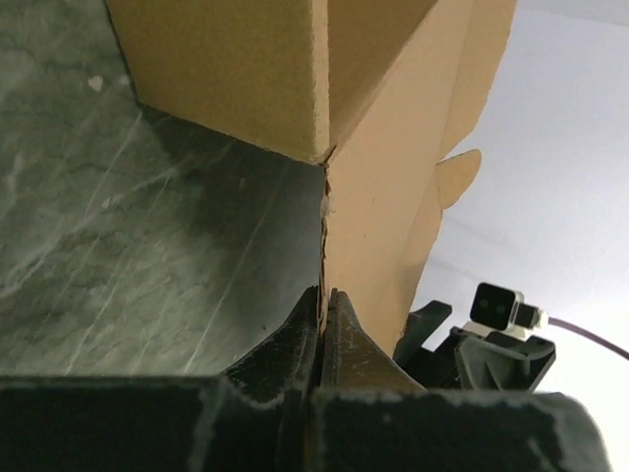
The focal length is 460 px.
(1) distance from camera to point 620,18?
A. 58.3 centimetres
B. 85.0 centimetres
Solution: A
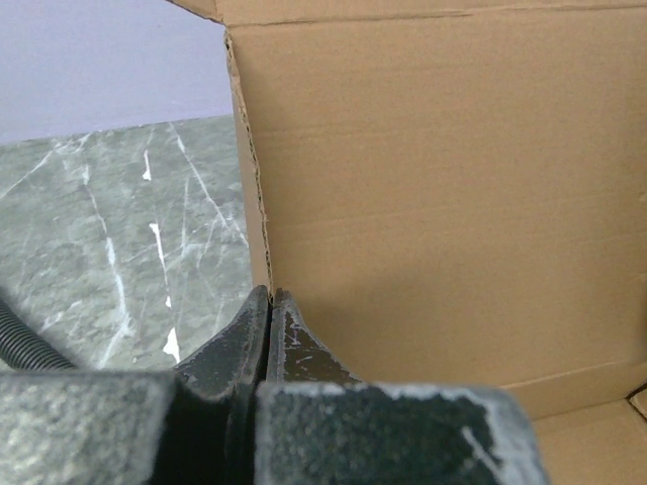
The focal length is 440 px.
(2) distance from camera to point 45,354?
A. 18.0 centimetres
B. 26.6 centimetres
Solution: B
